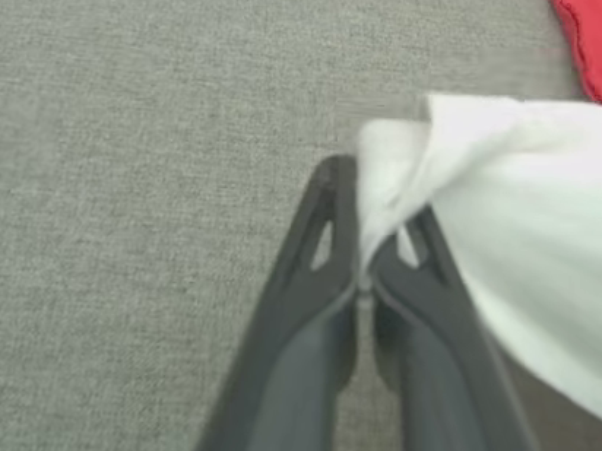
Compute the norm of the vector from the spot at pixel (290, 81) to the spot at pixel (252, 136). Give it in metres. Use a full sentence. The actual distance between the spot at pixel (290, 81) and the spot at pixel (252, 136) is close to 0.029 m.
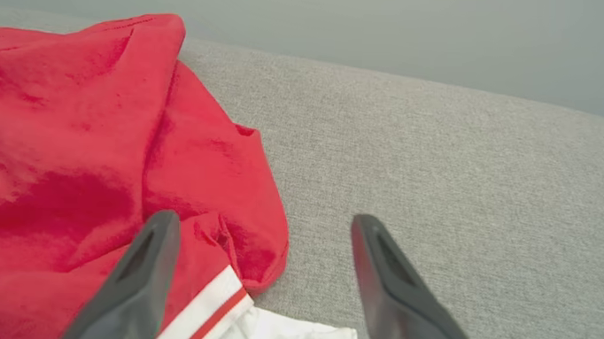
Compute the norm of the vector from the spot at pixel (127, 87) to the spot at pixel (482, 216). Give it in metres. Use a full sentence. The actual distance between the spot at pixel (127, 87) and the spot at pixel (482, 216) is close to 0.213 m.
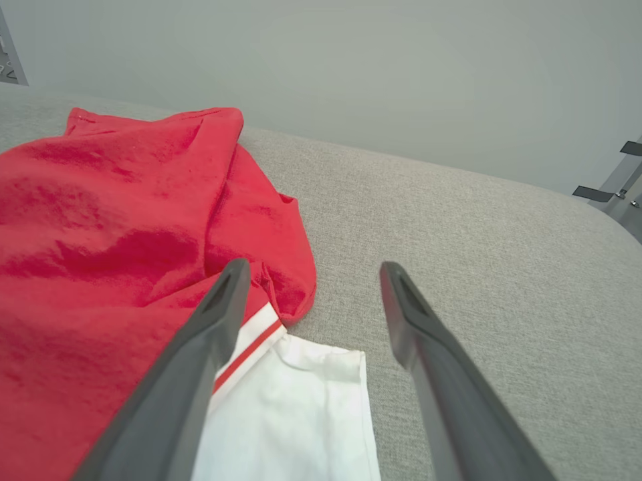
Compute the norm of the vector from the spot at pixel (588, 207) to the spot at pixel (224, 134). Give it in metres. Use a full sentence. The actual distance between the spot at pixel (588, 207) and the spot at pixel (224, 134) is close to 0.435 m.
